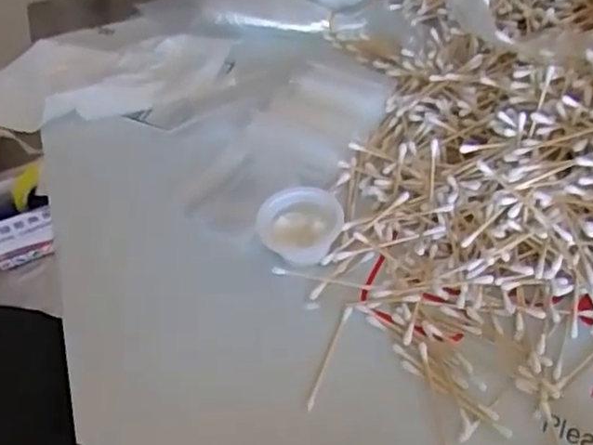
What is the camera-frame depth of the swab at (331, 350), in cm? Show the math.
Opposite edges: (350, 303), (306, 409)
True size parallel to the image plane ~ 6.8 cm
Apparent size = sqrt((350 - 306)**2 + (409 - 303)**2) = 115 px
Focal length ~ 670 px
Depth = focal length * true size / apparent size = 670 * 6.8 / 115 = 39.6 cm
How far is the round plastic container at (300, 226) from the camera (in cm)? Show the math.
Opposite edges: (256, 224), (344, 224)
True size parallel to the image plane ~ 5.8 cm
Apparent size = 344 - 256 = 88 px
Depth = focal length * true size / apparent size = 670 * 5.8 / 88 = 44.2 cm
